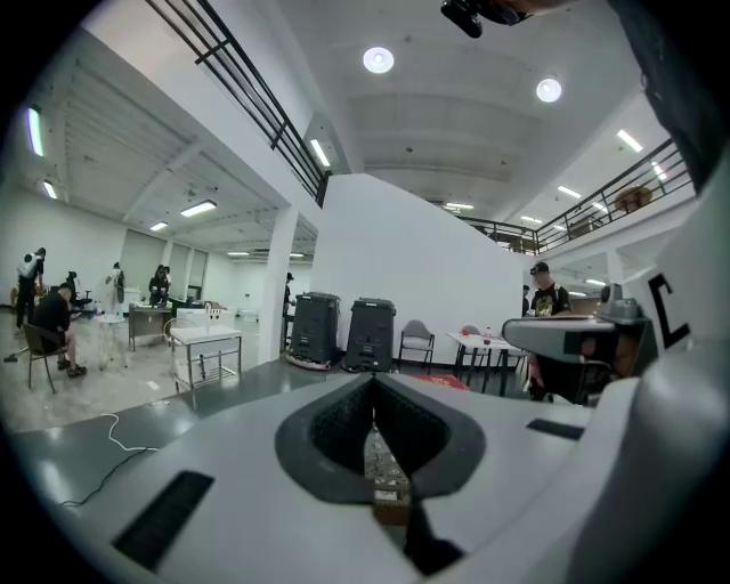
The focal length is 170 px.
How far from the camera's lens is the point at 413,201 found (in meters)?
2.943

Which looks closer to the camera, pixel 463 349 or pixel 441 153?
pixel 463 349

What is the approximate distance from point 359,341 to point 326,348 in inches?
19.28

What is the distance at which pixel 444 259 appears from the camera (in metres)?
2.804

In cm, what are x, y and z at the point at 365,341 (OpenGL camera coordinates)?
(-3.8, -63.4, -211.8)

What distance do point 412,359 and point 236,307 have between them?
18.366 feet

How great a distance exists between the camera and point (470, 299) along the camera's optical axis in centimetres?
270.3

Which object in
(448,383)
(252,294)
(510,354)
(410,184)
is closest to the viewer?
(448,383)

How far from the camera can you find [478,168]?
14.897 feet

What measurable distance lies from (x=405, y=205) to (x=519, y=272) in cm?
248.5

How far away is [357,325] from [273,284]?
1276 mm

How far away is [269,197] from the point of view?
2.031 m

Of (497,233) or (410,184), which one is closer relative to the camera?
(497,233)

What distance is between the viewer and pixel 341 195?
3143 millimetres

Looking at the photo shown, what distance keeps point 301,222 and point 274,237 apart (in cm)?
93.0

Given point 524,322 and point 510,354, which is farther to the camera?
point 510,354

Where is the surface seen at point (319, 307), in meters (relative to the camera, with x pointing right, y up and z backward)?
(-0.635, -0.210, -2.198)

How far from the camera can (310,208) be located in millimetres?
2730

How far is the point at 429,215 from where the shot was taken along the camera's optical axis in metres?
2.887

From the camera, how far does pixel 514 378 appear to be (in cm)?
213.5

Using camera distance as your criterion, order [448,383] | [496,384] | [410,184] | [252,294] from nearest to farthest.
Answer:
[448,383] < [496,384] < [252,294] < [410,184]

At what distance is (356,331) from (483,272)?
7.854 feet

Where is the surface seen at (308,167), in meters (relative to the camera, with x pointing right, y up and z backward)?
(-1.089, 2.260, -2.640)
